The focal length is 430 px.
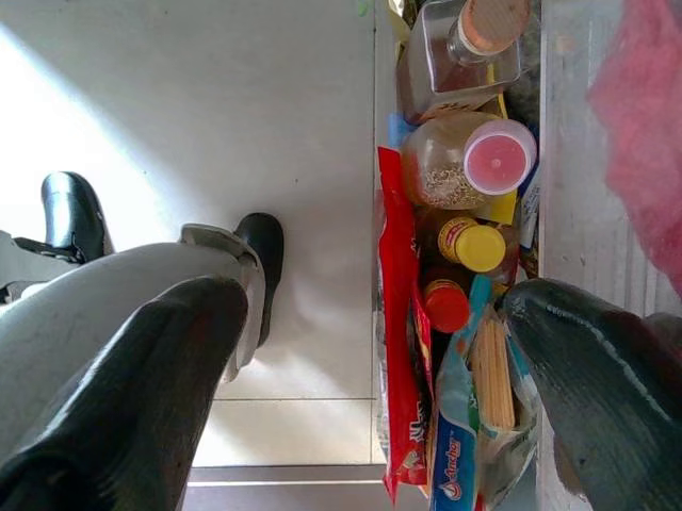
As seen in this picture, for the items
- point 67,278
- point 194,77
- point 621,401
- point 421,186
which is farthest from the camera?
point 194,77

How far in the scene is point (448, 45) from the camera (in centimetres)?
29.0

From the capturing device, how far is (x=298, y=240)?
24.85 inches

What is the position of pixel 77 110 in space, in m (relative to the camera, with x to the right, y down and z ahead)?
(-0.373, -0.197, 0.594)

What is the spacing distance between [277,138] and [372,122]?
13.6cm

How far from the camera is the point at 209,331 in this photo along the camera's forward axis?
8.3 cm

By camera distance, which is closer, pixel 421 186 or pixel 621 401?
pixel 621 401

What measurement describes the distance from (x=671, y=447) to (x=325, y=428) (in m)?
0.689

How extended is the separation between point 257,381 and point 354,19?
55.4 centimetres

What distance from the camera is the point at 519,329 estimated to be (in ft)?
0.314

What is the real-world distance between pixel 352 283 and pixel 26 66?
1.811ft

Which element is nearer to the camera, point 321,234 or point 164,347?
point 164,347

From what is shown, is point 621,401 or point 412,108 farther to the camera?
point 412,108

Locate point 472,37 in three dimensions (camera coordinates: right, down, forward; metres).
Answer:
(0.077, -0.125, 0.248)

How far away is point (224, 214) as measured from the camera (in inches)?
24.32

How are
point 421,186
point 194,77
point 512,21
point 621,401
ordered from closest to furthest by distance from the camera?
1. point 621,401
2. point 512,21
3. point 421,186
4. point 194,77

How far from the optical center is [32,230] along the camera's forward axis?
63.5 cm

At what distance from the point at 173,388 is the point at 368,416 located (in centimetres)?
66.8

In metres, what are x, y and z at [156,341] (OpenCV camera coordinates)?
(-0.030, 0.015, 0.068)

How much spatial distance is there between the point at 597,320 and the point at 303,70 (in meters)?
0.584

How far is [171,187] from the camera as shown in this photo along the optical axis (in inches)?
24.01

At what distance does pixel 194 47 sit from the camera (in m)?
0.578

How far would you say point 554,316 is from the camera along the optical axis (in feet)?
0.268
